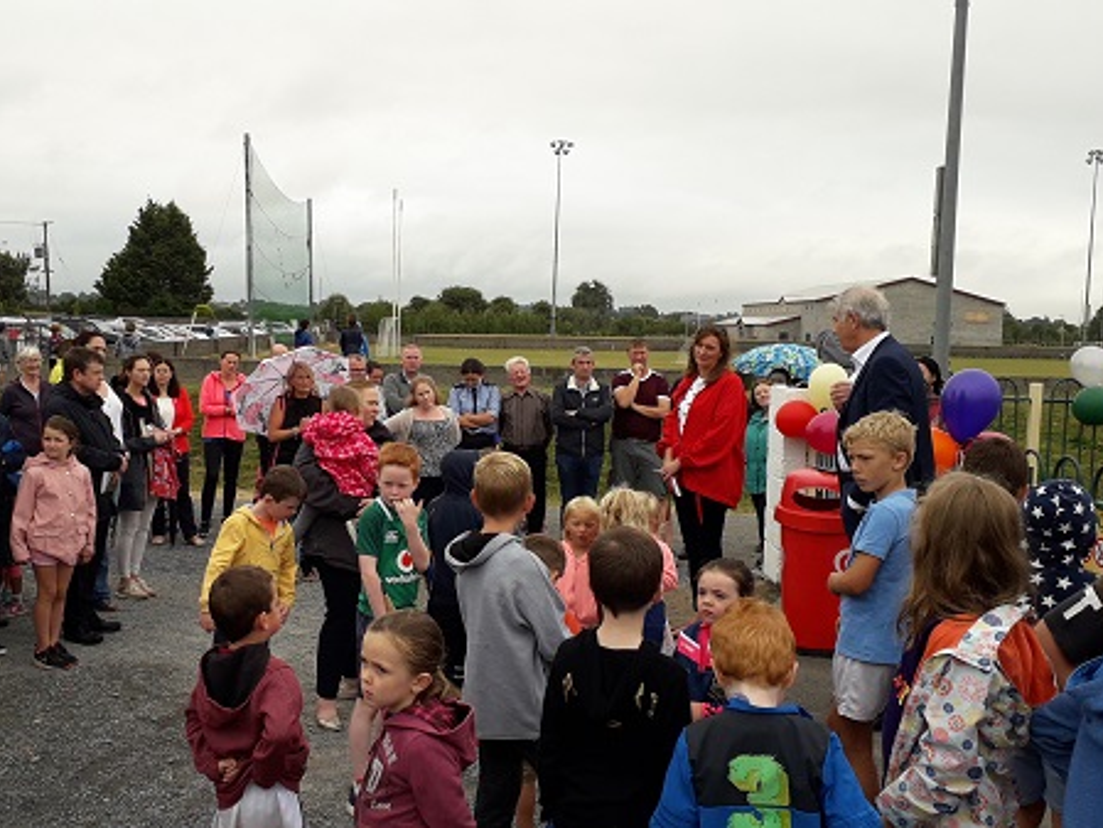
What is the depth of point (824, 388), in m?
7.129
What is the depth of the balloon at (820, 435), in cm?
685.2
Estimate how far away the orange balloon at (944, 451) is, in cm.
614.1
